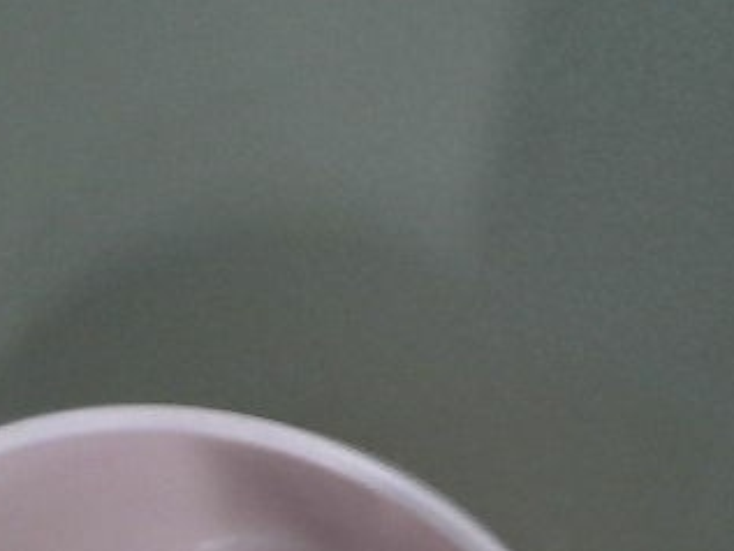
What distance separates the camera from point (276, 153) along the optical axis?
19.8 cm

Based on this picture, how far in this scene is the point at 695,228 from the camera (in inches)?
7.14

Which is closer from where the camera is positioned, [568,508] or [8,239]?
[568,508]

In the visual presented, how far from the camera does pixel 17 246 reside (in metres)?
0.209

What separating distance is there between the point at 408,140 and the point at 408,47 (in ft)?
0.055

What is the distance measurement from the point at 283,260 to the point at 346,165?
0.021 metres

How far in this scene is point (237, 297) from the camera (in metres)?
0.200

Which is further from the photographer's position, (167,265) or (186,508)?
(167,265)

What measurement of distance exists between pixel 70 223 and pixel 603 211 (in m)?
0.099

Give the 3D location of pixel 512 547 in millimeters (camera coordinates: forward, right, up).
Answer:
(188, 26, -48)

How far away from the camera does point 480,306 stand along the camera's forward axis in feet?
0.623

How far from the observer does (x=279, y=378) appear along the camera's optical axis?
19.8 cm

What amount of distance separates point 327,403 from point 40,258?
6.2 centimetres

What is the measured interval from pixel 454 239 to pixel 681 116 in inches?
1.77

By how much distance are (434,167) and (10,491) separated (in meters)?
0.087

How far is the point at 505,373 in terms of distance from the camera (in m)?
0.189

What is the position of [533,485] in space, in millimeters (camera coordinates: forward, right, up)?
(188, 29, -37)

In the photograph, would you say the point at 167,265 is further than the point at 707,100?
Yes

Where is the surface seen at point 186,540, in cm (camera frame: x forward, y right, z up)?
(18.5, -3.0, -4.5)

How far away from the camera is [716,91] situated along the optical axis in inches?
7.10

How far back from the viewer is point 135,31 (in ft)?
0.668
